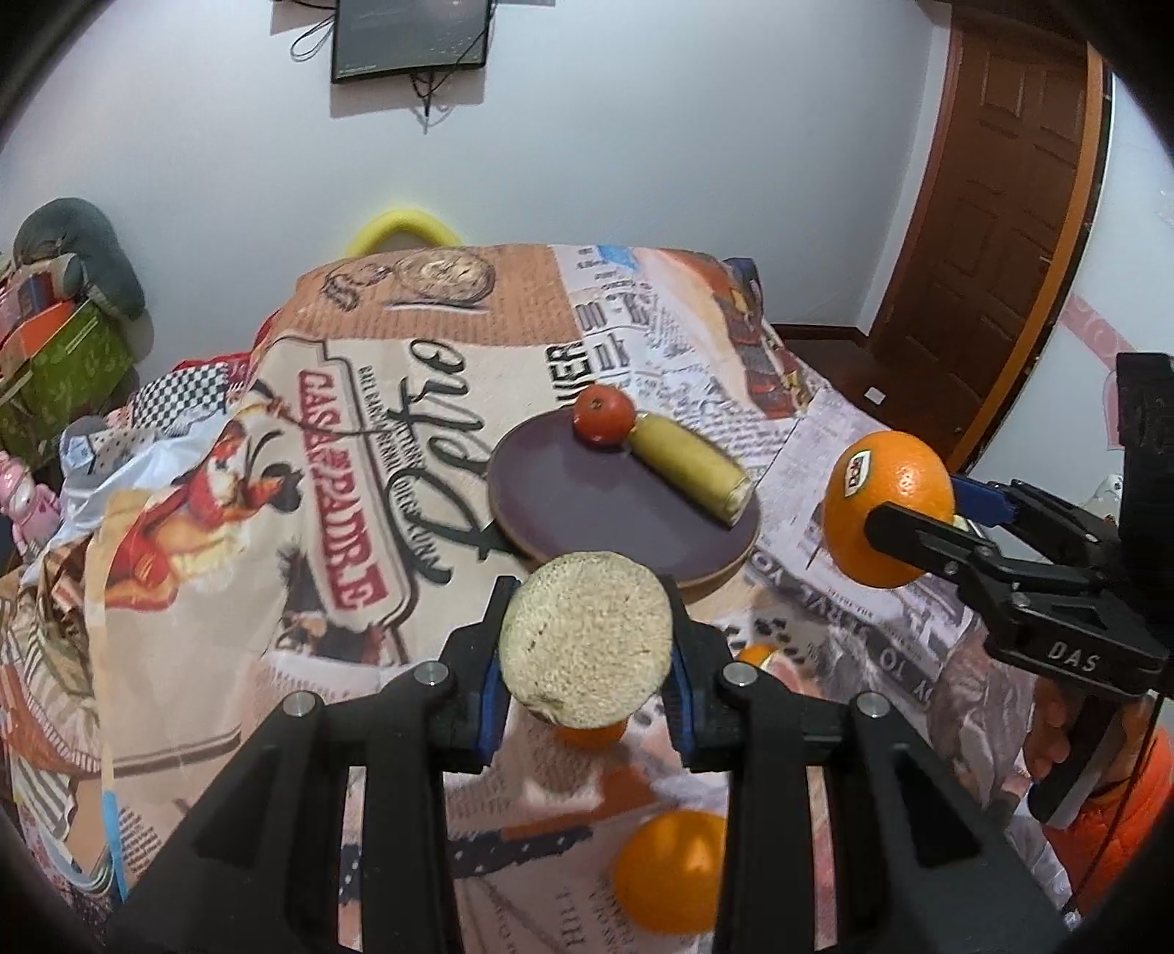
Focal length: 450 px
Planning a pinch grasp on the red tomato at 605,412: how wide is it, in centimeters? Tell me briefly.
For the red tomato at 605,412, the width is 4.8 cm.
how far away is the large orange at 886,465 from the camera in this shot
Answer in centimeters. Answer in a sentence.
The large orange at 886,465 has a depth from the camera of 14.8 cm.
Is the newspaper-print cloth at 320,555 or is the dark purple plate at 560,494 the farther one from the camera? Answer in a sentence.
For the newspaper-print cloth at 320,555 versus the dark purple plate at 560,494, the deeper object is the dark purple plate.
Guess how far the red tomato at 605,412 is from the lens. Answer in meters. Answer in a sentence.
The red tomato at 605,412 lies at roughly 0.344 m from the camera.
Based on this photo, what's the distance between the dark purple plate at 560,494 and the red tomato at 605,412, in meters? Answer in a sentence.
The distance separating the dark purple plate at 560,494 and the red tomato at 605,412 is roughly 0.075 m.
